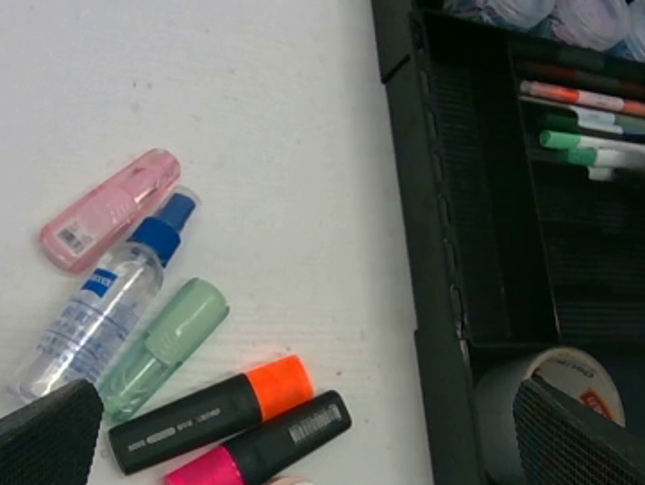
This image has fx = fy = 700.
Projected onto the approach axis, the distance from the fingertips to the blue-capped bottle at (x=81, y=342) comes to 11.9 cm.
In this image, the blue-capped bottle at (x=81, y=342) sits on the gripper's left.
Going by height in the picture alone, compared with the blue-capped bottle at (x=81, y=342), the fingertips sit lower.
